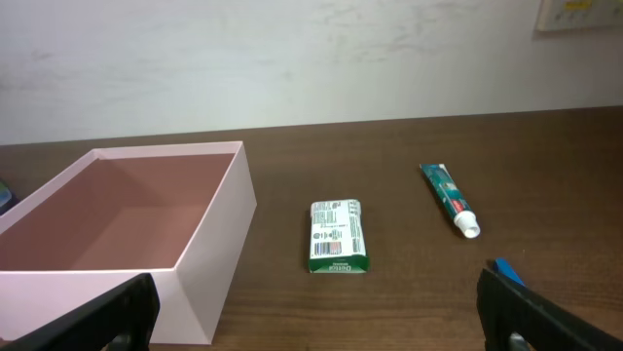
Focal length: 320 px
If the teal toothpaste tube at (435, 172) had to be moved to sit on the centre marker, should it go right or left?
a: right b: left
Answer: b
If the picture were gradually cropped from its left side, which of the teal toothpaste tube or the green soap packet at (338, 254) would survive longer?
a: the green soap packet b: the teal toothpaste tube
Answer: b
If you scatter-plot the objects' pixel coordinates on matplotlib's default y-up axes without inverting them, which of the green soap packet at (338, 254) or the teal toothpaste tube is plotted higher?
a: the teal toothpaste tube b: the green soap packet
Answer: b
